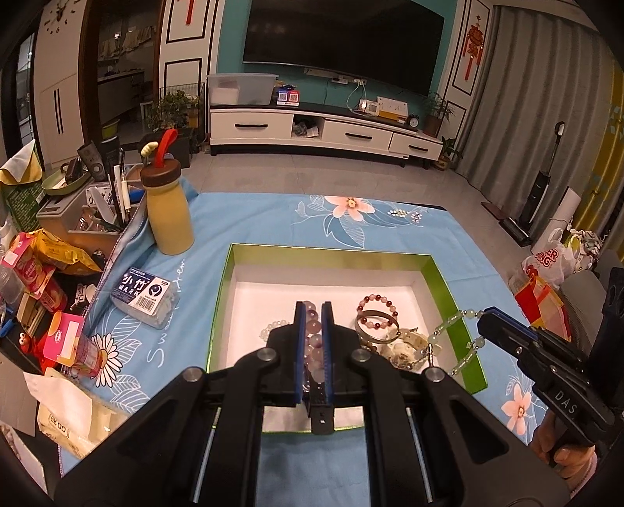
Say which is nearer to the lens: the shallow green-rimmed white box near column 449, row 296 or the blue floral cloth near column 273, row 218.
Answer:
the shallow green-rimmed white box
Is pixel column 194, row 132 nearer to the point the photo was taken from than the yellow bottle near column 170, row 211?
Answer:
no
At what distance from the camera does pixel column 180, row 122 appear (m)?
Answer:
1.454 m
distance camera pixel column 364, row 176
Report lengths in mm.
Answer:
1742 mm
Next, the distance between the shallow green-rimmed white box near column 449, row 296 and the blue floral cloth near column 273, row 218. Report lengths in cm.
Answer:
32.1 cm
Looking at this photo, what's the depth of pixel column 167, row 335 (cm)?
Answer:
24.0 cm
